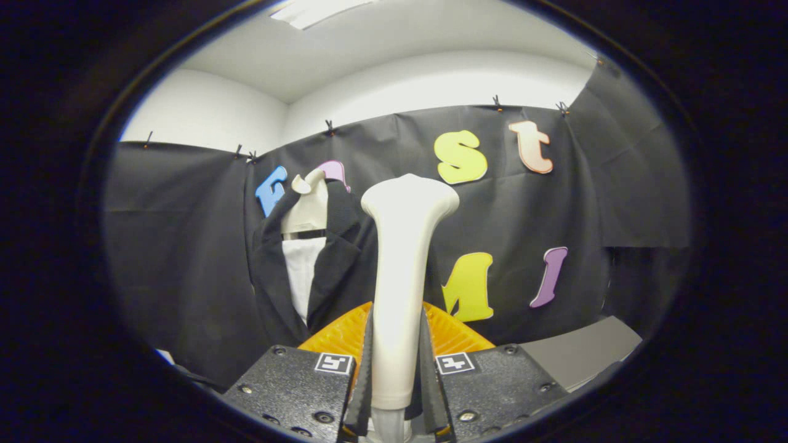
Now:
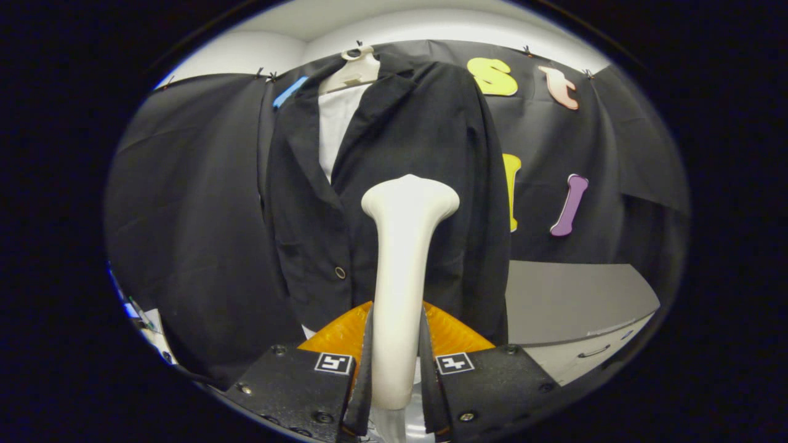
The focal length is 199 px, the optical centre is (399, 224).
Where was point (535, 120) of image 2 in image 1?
[507, 202]
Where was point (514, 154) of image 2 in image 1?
[485, 251]
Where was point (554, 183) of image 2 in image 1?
[530, 264]
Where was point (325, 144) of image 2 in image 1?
[292, 295]
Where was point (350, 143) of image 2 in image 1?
[310, 307]
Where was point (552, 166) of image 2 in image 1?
[528, 245]
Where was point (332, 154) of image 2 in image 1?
[300, 306]
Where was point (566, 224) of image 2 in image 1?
[546, 294]
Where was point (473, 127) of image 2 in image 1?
hidden
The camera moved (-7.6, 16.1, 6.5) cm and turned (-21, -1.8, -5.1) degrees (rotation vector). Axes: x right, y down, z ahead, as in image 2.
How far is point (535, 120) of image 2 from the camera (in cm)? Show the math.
Same point in image 1: (507, 202)
Lens distortion: too large to triangulate
Estimated depth ≈ 49.6 cm
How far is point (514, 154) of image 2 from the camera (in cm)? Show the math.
Same point in image 1: (485, 251)
Lens distortion: too large to triangulate
Estimated depth ≈ 57.1 cm
